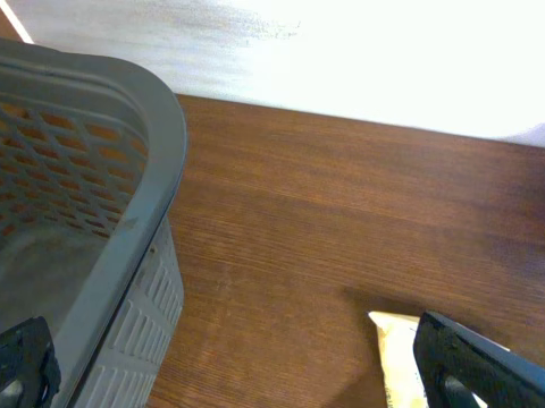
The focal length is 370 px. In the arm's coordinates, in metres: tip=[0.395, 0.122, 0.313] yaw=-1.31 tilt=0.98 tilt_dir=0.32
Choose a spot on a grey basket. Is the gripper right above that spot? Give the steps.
Grey basket: at (42, 170)
Going straight down, the gripper lands at: (258, 397)
Gap right in the image ≈ -0.184 m
Gap up in the image ≈ 0.168 m
Image right, in the arm's axes = (cos(yaw), sin(yaw)) = (cos(-1.31), sin(-1.31)) = (0.258, -0.966)
Image up, in the arm's axes = (-sin(yaw), cos(yaw)) = (0.966, 0.258)
Move = gap right · image right + gap up · image up = -0.184 · (0.258, -0.966) + 0.168 · (0.966, 0.258) = (0.115, 0.221) m
Target = tip + move = (0.395, 0.122) + (0.115, 0.221) = (0.510, 0.343) m
Distance to move = √(0.115² + 0.221²) = 0.249 m
Lined up (within 0.02 m)? 0.249 ≥ 0.02, so no
